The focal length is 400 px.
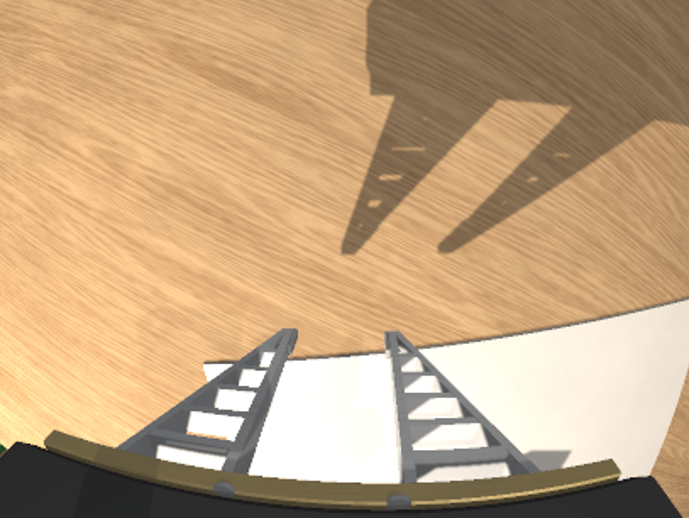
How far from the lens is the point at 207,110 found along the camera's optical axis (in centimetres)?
16.8

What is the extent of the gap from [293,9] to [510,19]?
0.333 feet

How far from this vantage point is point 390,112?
167mm

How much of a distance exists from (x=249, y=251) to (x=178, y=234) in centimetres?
3.8

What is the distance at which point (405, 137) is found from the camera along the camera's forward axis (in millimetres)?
170

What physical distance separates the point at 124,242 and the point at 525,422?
0.823ft

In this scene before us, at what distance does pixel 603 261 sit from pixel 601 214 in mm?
27

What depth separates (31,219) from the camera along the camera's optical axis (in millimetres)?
186

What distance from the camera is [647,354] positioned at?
197mm

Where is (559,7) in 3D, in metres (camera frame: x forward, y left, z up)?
(0.147, -0.105, 0.124)

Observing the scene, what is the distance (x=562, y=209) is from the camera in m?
0.176

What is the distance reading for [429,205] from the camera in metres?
0.178

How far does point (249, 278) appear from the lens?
0.625 feet

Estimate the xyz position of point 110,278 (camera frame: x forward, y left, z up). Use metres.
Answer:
(0.194, 0.129, -0.012)

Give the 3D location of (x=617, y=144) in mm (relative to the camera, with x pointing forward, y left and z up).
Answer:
(165, -141, 58)

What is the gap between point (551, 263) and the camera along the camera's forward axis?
184mm
